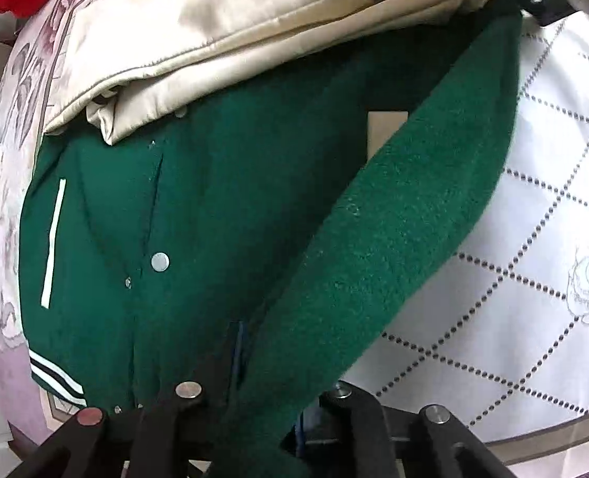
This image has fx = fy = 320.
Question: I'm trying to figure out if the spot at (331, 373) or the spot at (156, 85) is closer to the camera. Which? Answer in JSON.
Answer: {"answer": "spot at (331, 373)"}

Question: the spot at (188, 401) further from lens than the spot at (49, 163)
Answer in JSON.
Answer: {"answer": false}

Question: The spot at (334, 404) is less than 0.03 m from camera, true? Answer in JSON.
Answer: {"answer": false}

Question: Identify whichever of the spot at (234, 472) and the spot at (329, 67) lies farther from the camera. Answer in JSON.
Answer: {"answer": "spot at (329, 67)"}

